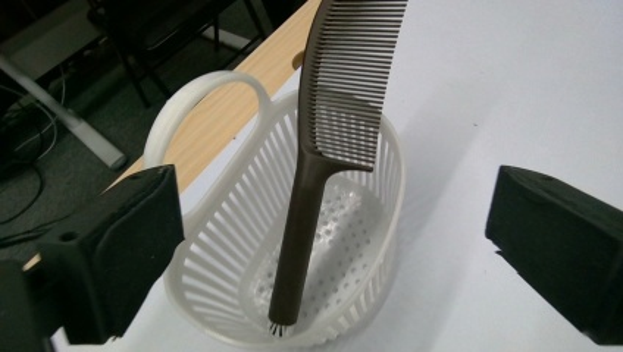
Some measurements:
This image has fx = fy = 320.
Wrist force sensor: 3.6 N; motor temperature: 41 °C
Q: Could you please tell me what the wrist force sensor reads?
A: The wrist force sensor reads 3.6 N.
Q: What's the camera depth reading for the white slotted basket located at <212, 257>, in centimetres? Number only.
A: 17.6
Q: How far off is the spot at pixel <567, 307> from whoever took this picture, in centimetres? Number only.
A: 6.9
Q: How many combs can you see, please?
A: There is one comb.
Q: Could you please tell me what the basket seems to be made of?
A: White plastic, it seems.
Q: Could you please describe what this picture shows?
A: A dark comb is resting in a white slotted basket on a white-topped table, with two black gripper jaws on either side of the view.
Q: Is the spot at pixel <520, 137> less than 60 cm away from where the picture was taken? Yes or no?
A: yes
